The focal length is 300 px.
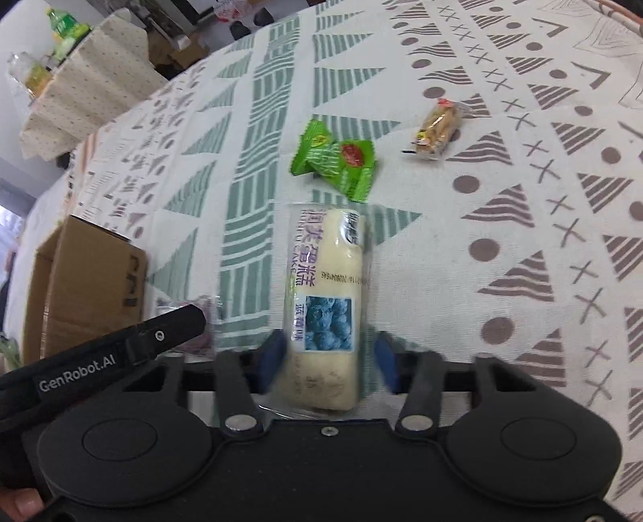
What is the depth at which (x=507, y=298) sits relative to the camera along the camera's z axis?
139 mm

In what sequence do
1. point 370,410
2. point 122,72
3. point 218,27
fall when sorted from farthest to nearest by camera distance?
point 218,27 → point 122,72 → point 370,410

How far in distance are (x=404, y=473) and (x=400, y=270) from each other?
133 millimetres

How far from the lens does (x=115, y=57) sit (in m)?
0.546

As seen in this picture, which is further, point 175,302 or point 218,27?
point 218,27

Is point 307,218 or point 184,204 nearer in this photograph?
point 307,218

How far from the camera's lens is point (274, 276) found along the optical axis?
198 mm

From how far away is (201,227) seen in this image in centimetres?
24.8

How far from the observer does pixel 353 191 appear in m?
0.197

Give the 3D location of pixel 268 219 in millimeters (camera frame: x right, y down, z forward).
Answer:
(-46, -33, 218)

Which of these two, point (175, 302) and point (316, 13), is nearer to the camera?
point (175, 302)

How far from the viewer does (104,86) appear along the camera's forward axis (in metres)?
0.559

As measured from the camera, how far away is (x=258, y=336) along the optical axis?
18.6 centimetres

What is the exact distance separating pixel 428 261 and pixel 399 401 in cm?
7.9

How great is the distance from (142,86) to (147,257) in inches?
30.36

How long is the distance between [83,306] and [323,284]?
7.87 inches

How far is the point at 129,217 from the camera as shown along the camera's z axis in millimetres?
319

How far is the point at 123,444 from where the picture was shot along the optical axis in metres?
0.040

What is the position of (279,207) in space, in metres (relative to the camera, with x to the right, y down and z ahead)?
(-0.037, -0.041, 0.217)

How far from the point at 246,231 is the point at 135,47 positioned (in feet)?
3.048

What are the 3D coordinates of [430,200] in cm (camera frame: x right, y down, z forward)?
(6.3, -3.9, 17.7)

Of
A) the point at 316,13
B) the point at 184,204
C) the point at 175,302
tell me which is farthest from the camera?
the point at 316,13

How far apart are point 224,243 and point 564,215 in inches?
9.60
